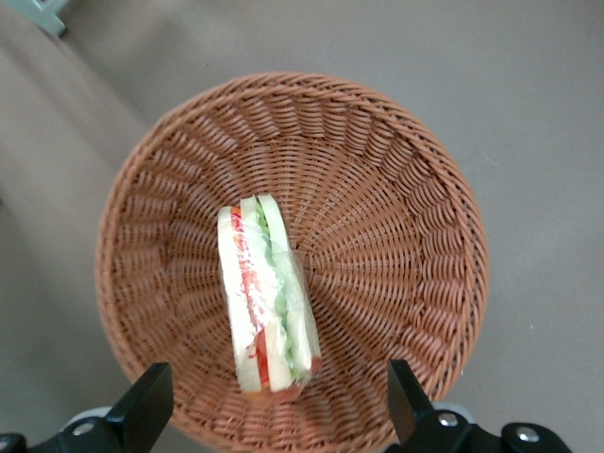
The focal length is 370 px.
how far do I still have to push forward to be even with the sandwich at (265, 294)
Looking down the gripper's axis, the fingertips are behind the sandwich at (265, 294) by 7.1 cm.

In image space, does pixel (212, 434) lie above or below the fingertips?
Pixel (212, 434) appears below the fingertips in the picture.

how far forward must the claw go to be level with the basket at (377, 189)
Ignoring sideways offset, the basket at (377, 189) is ahead of the fingertips along the gripper's axis by 15.4 cm.

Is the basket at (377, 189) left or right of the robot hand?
Measured against the claw, the basket at (377, 189) lies right.

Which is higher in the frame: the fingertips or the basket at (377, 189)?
The basket at (377, 189) is higher in the frame.

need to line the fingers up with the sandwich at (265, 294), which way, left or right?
The sandwich at (265, 294) lies to the gripper's left.

